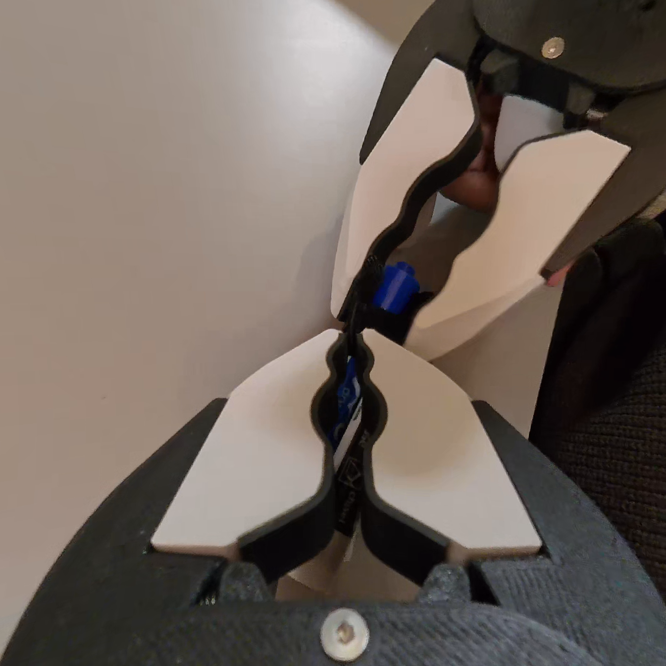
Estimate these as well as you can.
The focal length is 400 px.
nearer the camera, the surface at (376, 322) or the surface at (597, 450) ... the surface at (376, 322)
depth separation the surface at (662, 577) to the surface at (183, 37) ... 0.039 m
depth reading for the surface at (233, 41) ... 0.214 m
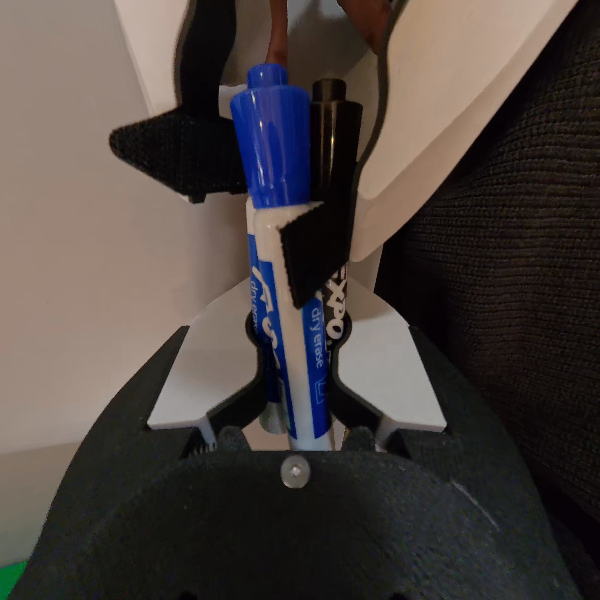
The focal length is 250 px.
nearer the camera, the surface at (579, 476) or the surface at (125, 92) ... the surface at (125, 92)
depth separation the surface at (405, 328) to the surface at (586, 353) ... 0.065 m
depth reading for the surface at (373, 236) ... 0.065 m
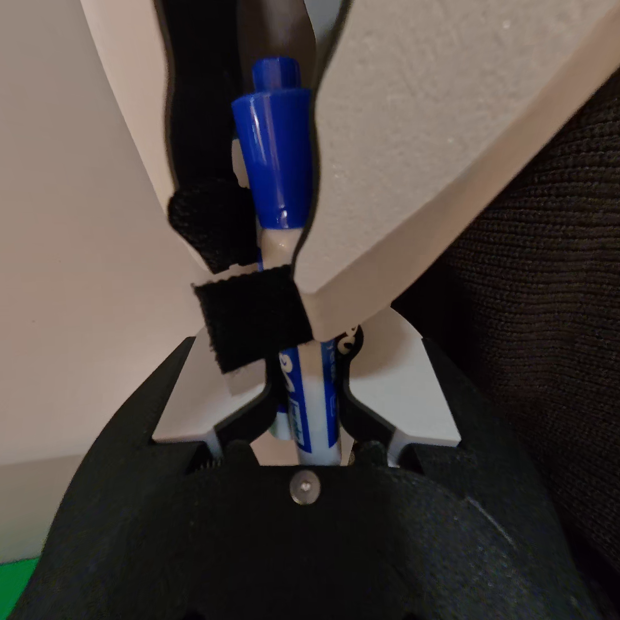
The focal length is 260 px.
nearer the camera, the surface at (5, 500) or the surface at (238, 471) ... the surface at (238, 471)
depth separation the surface at (124, 271) to the surface at (577, 345) ... 0.022 m
depth reading for the surface at (30, 252) ... 0.116 m
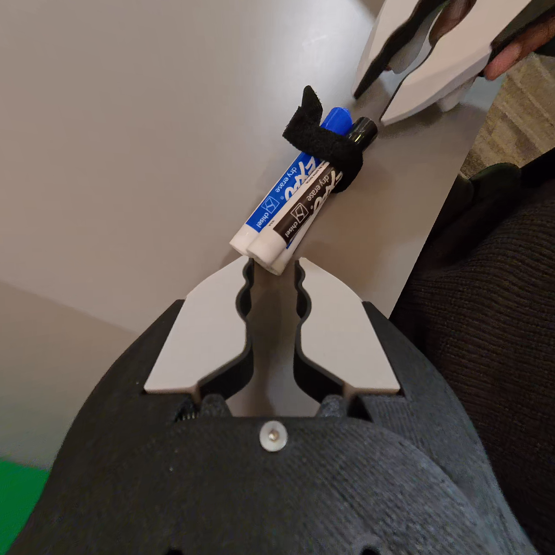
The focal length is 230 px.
nearer the camera, the surface at (355, 289) or the surface at (323, 160) ... the surface at (323, 160)
depth separation the surface at (186, 321) to the surface at (449, 107) ... 0.086 m
depth reading for the surface at (73, 386) ... 0.133 m
